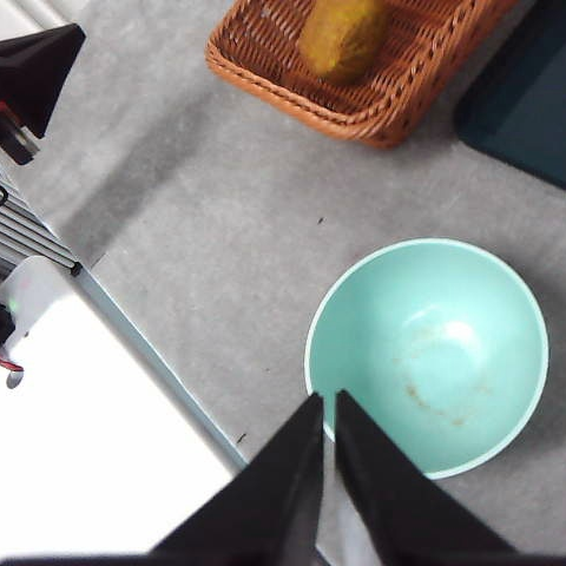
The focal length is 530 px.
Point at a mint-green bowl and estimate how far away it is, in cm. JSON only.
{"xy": [428, 330], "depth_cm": 31.3}
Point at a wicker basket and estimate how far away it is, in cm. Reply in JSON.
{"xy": [252, 52], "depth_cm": 42.7}
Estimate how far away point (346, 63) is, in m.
0.378
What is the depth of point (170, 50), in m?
0.535
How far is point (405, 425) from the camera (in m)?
0.292
